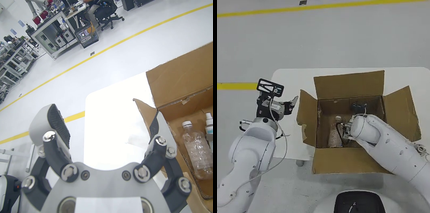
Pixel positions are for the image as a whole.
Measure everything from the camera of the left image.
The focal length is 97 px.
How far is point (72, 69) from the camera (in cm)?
229.3
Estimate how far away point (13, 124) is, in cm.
226.9
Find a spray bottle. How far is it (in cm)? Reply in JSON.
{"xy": [210, 127], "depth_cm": 29.4}
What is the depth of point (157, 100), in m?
0.288
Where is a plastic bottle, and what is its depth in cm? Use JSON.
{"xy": [198, 153], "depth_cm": 29.2}
